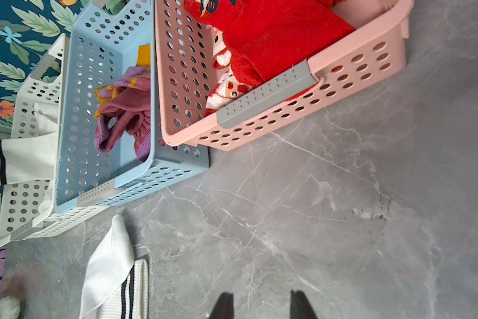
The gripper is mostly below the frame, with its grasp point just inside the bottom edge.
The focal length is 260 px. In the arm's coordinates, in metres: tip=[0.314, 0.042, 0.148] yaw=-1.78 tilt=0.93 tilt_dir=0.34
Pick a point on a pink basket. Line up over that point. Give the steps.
Pink basket: pixel (341, 74)
Where the gripper would land: (356, 272)
Error right in the picture ≈ 0.014 m, after correcting for the viewing angle (in raw pixels, the point is left of the landing spot)
Error up in the picture ≈ 0.135 m
Picture right, in the arm's axes = (cos(yaw), sin(yaw)) = (cos(-1.78), sin(-1.78)) = (-0.208, -0.978)
Picture up, in the arm's axes = (-sin(yaw), cos(yaw)) = (0.978, -0.208)
Move = error right · picture right + error up · picture up = 0.014 · (-0.208, -0.978) + 0.135 · (0.978, -0.208) = (0.129, -0.042) m
Goal = tip + move = (0.314, 0.042) + (0.129, -0.042) = (0.443, 0.000) m
Length of the move = √(0.129² + (-0.042)²) = 0.136 m
Lined up before the move (within 0.02 m)? 0.136 ≥ 0.02, so no
